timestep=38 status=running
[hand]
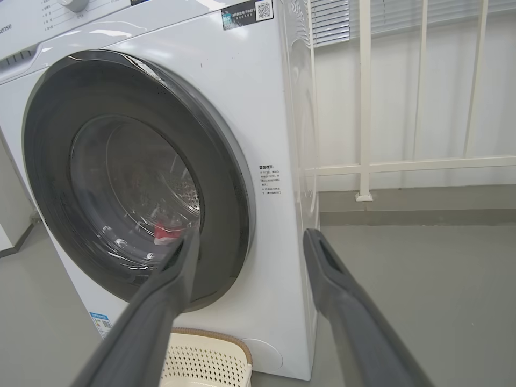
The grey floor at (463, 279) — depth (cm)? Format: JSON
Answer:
{"value_cm": 83.0}
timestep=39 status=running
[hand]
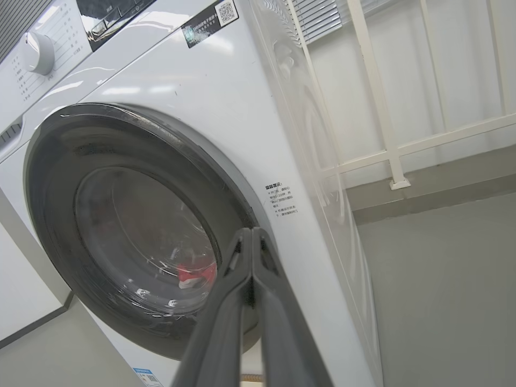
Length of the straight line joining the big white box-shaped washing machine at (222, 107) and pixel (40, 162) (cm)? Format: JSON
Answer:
{"value_cm": 32.3}
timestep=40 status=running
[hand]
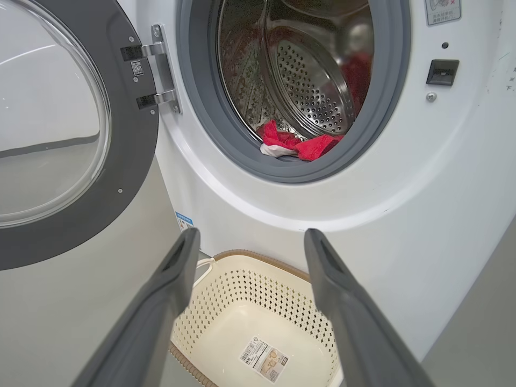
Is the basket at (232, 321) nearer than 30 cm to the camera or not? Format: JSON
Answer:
{"value": false}
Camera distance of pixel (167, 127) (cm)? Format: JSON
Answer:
{"value_cm": 52.6}
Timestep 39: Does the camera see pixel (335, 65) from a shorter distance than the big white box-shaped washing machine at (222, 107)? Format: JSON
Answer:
{"value": false}
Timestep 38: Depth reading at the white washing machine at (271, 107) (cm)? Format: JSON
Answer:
{"value_cm": 37.5}
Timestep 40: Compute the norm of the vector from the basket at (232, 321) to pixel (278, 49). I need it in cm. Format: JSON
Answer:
{"value_cm": 70.0}
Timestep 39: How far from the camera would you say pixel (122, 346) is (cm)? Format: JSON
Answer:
{"value_cm": 61.7}
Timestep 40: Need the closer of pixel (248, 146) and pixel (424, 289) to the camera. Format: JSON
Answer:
{"value": "pixel (424, 289)"}
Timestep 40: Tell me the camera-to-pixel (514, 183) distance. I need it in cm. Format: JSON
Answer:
{"value_cm": 24.5}
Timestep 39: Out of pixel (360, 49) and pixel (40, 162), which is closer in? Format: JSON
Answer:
{"value": "pixel (40, 162)"}
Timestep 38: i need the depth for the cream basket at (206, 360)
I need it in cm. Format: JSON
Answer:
{"value_cm": 58.0}
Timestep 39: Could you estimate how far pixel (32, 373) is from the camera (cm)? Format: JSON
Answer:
{"value_cm": 104.9}
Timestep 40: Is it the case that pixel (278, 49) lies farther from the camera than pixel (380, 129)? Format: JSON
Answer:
{"value": true}
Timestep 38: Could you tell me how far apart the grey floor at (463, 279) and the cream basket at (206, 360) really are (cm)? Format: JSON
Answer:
{"value_cm": 81.8}
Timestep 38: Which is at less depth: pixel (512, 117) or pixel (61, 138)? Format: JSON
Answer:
{"value": "pixel (61, 138)"}
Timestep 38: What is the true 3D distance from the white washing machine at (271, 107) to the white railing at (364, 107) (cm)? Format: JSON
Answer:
{"value_cm": 100.0}
